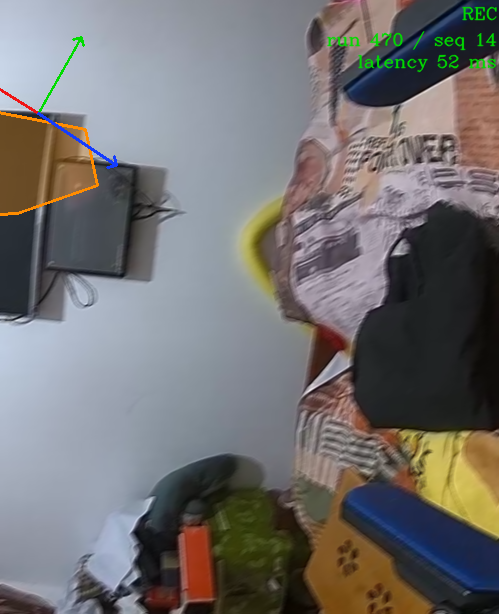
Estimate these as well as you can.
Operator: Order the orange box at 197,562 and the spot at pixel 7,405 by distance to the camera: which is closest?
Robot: the orange box at 197,562
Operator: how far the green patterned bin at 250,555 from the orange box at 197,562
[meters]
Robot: ~0.19 m
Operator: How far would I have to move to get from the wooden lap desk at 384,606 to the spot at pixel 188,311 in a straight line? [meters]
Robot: ~1.25 m
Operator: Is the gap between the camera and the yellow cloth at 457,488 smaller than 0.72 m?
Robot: yes
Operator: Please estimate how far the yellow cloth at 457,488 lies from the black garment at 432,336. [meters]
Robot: ~0.20 m
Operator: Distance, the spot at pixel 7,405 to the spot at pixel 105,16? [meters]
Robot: ~1.56 m
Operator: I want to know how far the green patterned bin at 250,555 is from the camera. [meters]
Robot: ~1.42 m
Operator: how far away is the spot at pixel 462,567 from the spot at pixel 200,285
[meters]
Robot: ~1.63 m
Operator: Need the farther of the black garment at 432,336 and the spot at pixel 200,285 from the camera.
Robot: the spot at pixel 200,285
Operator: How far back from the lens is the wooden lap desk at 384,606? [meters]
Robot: ~0.66 m
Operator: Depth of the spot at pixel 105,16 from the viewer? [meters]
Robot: ~1.39 m
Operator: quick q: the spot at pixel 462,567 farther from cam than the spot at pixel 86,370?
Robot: no
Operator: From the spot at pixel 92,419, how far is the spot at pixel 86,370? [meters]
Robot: ~0.21 m
